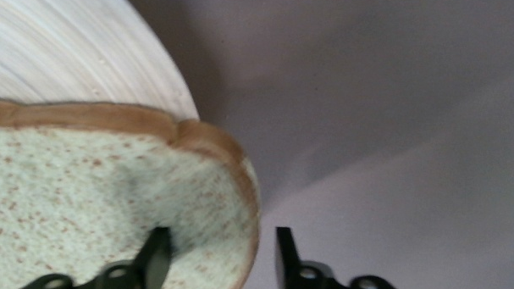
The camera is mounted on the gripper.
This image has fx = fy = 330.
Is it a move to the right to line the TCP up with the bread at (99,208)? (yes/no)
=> no
